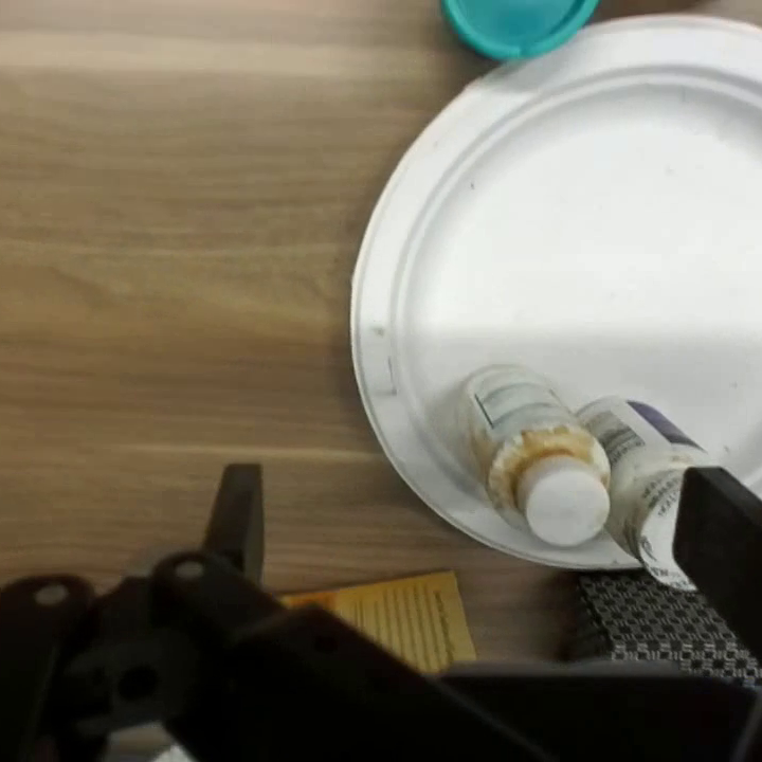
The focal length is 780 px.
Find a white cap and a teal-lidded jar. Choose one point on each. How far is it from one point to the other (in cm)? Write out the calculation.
White cap: pixel (560, 490), depth ≈ 24.5 cm
Teal-lidded jar: pixel (513, 30), depth ≈ 24.3 cm
Difference across the image ≈ 14.5 cm
Depth difference = 24.5 − 24.3 = 0.2 cm
Distance = √(difference across the image² + depth difference²) = √(14.5² + 0.2²) = 14.5 cm
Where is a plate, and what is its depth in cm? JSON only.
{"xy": [649, 229], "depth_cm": 30.9}
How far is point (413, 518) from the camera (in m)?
0.354
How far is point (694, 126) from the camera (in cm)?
28.5
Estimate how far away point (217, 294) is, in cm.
32.3
